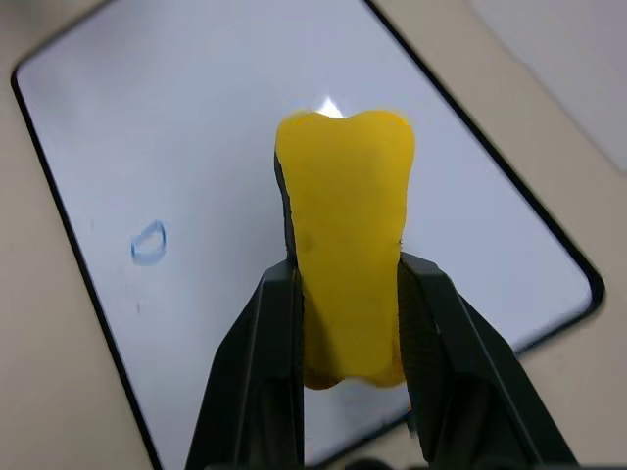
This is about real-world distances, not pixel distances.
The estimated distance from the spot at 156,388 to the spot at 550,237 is 19.1 centimetres.
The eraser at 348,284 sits 9.1 centimetres from the camera.
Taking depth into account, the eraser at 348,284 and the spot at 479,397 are 3.7 centimetres apart.
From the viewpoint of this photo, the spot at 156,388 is 18.4 centimetres away.
